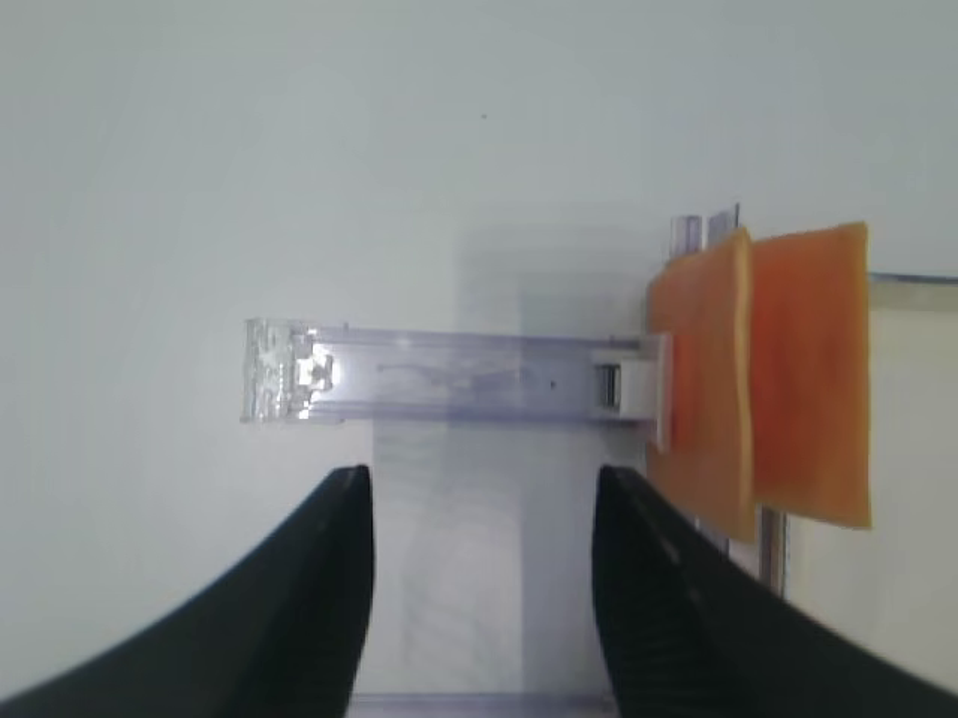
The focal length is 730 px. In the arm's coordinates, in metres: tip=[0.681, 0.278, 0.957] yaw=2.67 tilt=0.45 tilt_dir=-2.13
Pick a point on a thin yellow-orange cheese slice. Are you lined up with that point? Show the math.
Thin yellow-orange cheese slice: at (699, 299)
Spot straight below the gripper: (461, 427)
Error right in the picture ~ 0.072 m
Error up in the picture ~ 0.042 m
Picture right, in the arm's axes = (cos(yaw), sin(yaw)) = (cos(2.67), sin(2.67)) = (-0.891, 0.454)
Picture up, in the arm's axes = (-sin(yaw), cos(yaw)) = (-0.454, -0.891)
Move = error right * picture right + error up * picture up = 0.072 * (-0.891, 0.454) + 0.042 * (-0.454, -0.891) = (-0.083, -0.005) m
Target = tip + move = (0.681, 0.278) + (-0.083, -0.005) = (0.598, 0.273) m
Distance to move = sqrt((-0.083)**2 + (-0.005)**2) = 0.083 m
Lined up (within 0.02 m)? 0.083 >= 0.02, so no
